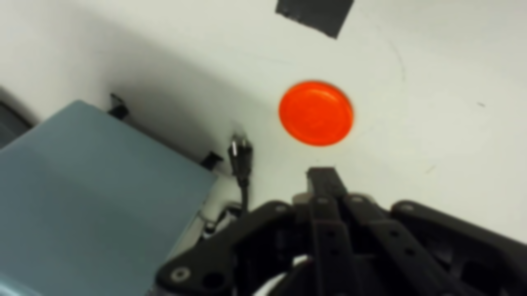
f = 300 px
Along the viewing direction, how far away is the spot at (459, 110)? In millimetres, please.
230 mm

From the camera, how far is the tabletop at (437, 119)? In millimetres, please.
240 mm

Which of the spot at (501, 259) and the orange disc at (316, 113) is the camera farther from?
The orange disc at (316, 113)

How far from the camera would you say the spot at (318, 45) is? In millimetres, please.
233 mm

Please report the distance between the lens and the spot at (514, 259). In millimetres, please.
92 mm

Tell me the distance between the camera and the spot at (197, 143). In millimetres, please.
352 mm

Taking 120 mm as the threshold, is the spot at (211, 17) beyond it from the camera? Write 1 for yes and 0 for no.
1

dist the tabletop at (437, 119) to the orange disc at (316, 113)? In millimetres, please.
96 mm

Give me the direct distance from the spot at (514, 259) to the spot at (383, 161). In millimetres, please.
196 mm

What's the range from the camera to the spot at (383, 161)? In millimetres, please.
284 mm

